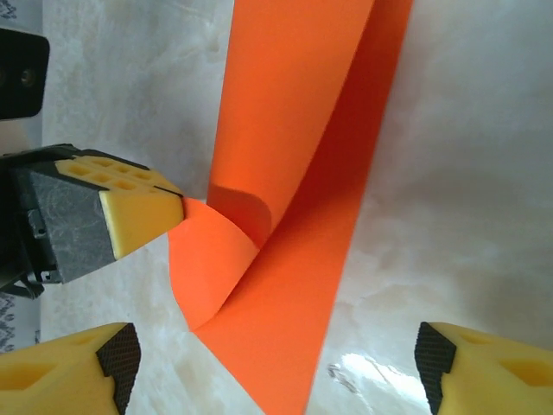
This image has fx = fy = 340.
<question>How far to the side of the end effector does the orange paper located at 257,254 lie in m?</question>
<answer>left by 0.010</answer>
<question>what's the forward distance to the orange paper located at 257,254 from the fingertips along the tool axis
In m, please.</question>
<answer>0.076</answer>
